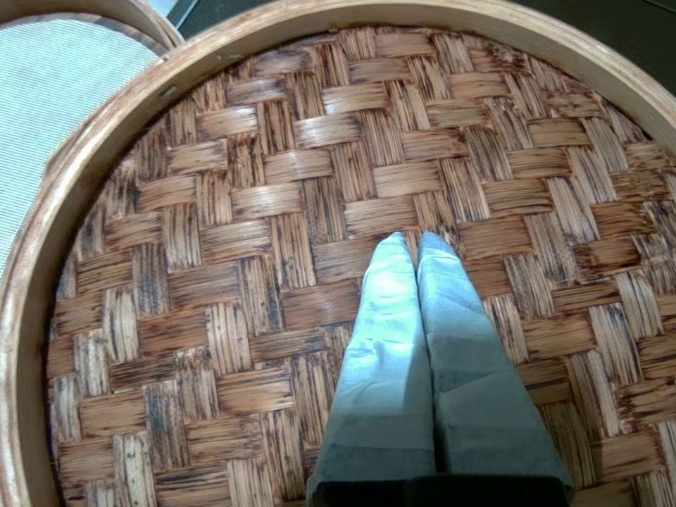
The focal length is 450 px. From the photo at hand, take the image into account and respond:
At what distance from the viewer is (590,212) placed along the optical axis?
15.5cm

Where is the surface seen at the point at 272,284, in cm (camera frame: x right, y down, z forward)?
(-2.1, 1.0, 15.2)

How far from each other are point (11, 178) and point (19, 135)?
0.036m

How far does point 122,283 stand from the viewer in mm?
159

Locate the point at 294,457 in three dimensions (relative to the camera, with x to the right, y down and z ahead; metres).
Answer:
(-0.013, 0.062, 0.139)

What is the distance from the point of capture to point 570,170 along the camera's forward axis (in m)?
0.160

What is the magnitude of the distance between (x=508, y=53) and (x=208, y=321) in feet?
0.496

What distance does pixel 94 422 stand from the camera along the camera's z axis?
0.149 metres

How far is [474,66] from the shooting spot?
6.82 inches

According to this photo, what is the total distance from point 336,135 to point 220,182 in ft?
0.146

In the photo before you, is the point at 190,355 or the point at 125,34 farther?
the point at 125,34

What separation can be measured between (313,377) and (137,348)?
2.30 inches

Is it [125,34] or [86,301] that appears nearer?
[86,301]

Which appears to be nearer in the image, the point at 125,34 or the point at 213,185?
the point at 213,185

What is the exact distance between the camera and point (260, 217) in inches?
6.26

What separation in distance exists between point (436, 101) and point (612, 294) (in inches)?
3.68

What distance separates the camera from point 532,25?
0.169m

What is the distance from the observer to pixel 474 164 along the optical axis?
6.29 inches

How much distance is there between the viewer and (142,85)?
6.69 inches

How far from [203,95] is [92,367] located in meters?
0.104

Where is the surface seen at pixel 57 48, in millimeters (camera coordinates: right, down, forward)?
(-226, -166, 386)
